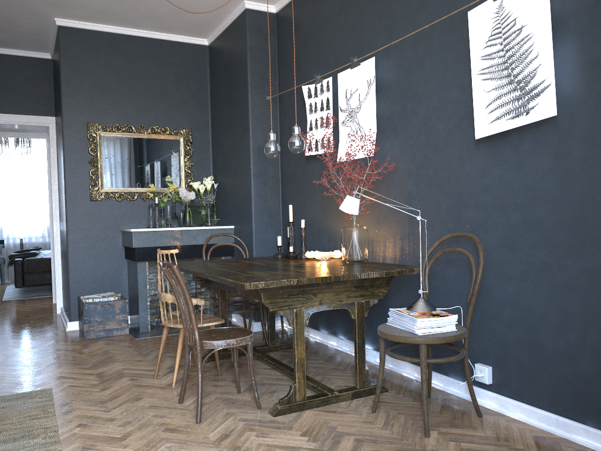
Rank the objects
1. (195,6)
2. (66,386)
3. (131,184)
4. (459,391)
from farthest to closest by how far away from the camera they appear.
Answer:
(131,184) > (195,6) > (66,386) > (459,391)

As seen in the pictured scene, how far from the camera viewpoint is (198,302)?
3.25m

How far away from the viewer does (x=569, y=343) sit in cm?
235

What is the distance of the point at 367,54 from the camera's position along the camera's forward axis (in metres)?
3.43

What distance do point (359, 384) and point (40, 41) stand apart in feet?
16.4

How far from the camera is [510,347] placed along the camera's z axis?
2.63 m

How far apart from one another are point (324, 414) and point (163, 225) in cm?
326

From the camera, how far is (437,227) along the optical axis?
3067 mm

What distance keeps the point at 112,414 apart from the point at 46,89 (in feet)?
15.0

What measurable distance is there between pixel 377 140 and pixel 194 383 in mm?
2002

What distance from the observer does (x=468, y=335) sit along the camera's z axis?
103 inches

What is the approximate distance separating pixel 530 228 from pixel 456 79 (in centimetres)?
95

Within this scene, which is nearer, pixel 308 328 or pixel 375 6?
pixel 375 6

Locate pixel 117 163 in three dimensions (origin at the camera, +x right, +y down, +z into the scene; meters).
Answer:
(-1.85, -0.71, 5.26)

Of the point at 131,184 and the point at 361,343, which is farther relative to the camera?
the point at 131,184

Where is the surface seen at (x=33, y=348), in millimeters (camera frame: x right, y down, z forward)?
(-2231, 959, 4352)

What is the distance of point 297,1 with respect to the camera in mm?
4495

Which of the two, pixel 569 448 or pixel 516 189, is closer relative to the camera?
pixel 569 448

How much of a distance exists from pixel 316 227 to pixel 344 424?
2.04 meters

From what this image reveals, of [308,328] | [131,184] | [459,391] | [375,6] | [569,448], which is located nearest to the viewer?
[569,448]

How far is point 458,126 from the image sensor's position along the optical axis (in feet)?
9.49

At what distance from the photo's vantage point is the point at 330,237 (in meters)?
4.15

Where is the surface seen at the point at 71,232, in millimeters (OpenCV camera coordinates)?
(-2239, -15, 5084)
